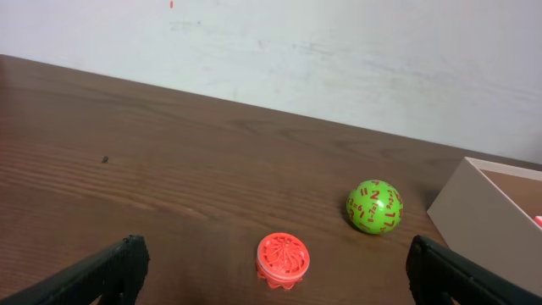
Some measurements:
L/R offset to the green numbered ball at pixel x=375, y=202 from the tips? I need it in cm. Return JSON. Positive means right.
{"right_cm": 11.8}
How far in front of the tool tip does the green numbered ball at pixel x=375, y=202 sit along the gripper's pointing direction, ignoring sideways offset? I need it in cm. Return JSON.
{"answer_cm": 18.9}
